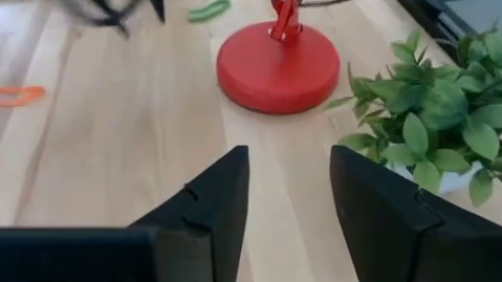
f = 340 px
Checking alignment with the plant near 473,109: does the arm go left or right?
Right.
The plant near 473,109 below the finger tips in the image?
No.
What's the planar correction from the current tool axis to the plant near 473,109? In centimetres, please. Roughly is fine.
You'd move 12 centimeters to the right and 2 centimeters down.
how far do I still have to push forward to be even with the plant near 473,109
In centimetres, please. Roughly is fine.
I'd say 10 centimeters.
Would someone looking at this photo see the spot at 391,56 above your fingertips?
Yes.
